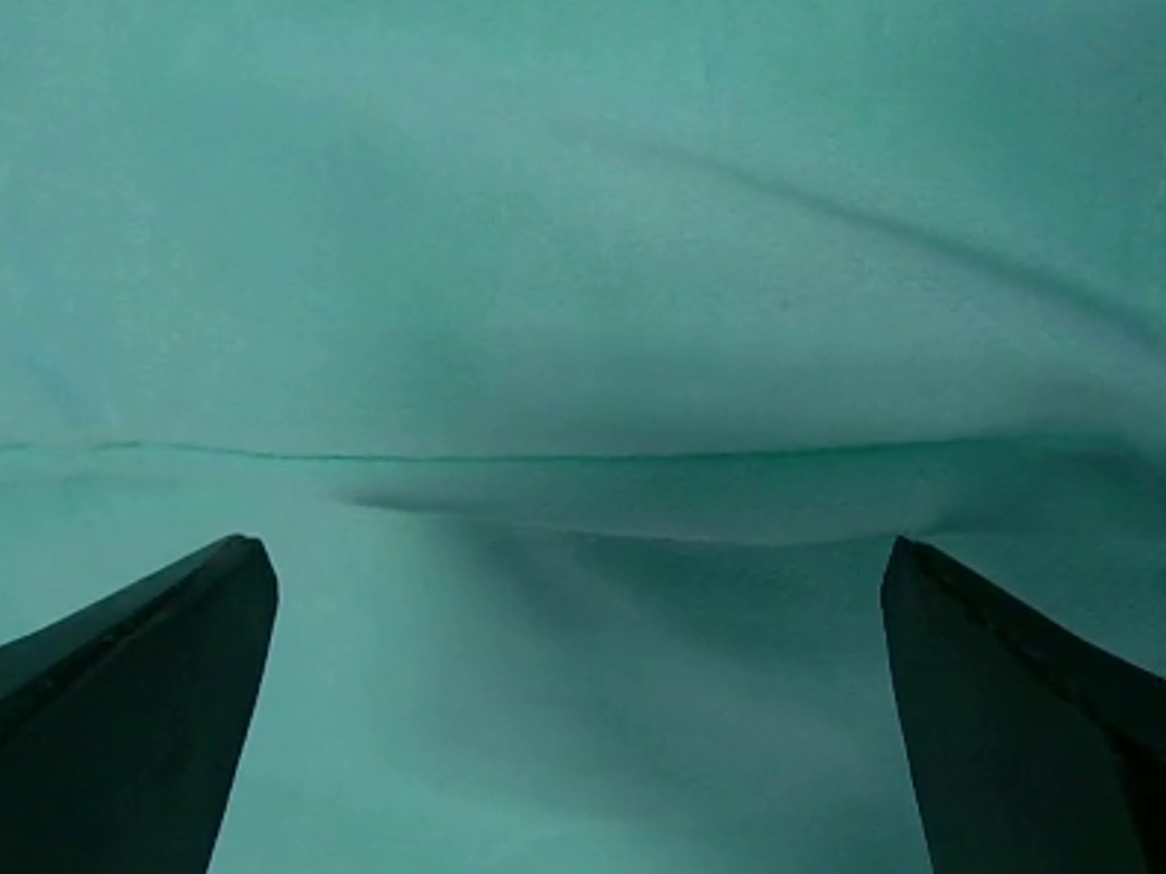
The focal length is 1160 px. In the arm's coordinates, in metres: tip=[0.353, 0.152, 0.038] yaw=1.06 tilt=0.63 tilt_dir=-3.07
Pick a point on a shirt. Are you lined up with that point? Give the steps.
Shirt: pixel (566, 160)
Spot straight below the gripper: (644, 499)
Gap right in the picture ≈ -0.011 m
Gap up in the picture ≈ 0.049 m
Picture right, in the arm's axes = (cos(yaw), sin(yaw)) = (cos(1.06), sin(1.06)) = (0.489, 0.872)
Picture up, in the arm's axes = (-sin(yaw), cos(yaw)) = (-0.872, 0.489)
Move = gap right × picture right + gap up × picture up = -0.011 × (0.489, 0.872) + 0.049 × (-0.872, 0.489) = (-0.048, 0.014) m
Goal = tip + move = (0.353, 0.152) + (-0.048, 0.014) = (0.305, 0.166) m
Length of the move = √((-0.048)² + 0.014²) = 0.050 m
Lined up (within 0.02 m)? 0.050 ≥ 0.02, so no
